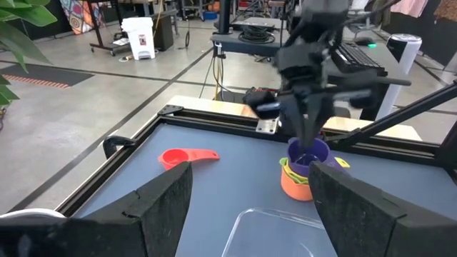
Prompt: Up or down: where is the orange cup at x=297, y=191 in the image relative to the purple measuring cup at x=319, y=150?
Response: down

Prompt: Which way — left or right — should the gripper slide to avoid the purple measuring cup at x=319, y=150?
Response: left

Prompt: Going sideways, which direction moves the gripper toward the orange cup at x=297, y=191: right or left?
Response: right

